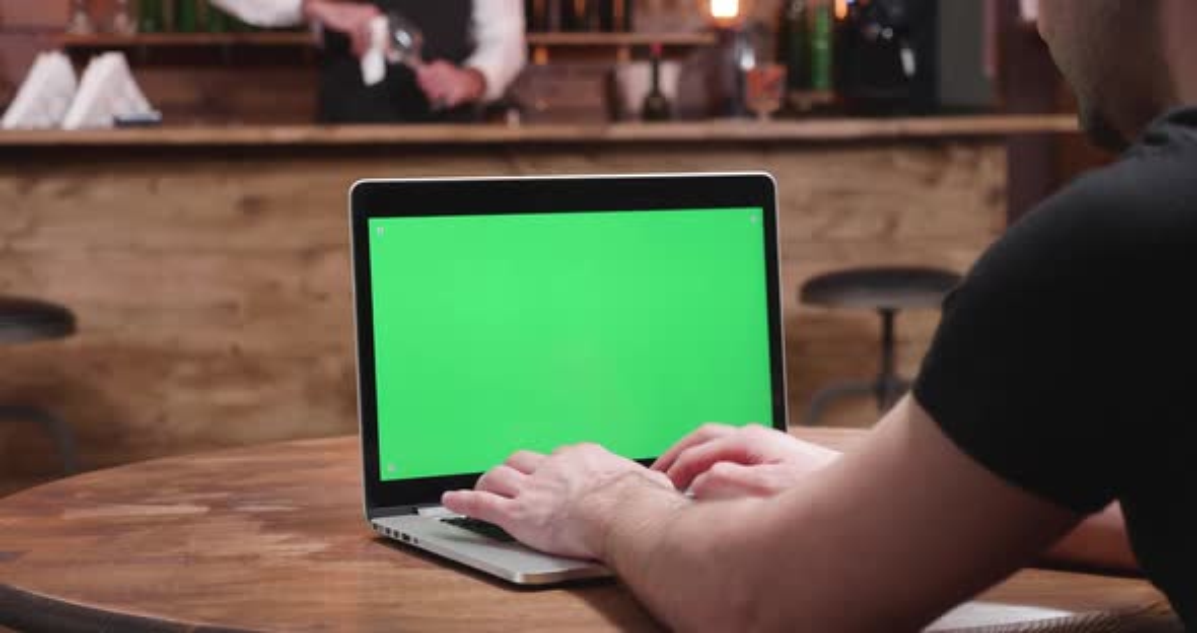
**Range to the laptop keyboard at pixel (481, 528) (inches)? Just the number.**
80.6

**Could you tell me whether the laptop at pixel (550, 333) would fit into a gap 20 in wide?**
yes

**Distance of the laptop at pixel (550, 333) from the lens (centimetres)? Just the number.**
213.5

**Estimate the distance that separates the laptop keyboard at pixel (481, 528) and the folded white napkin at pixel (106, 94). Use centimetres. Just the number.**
224.5

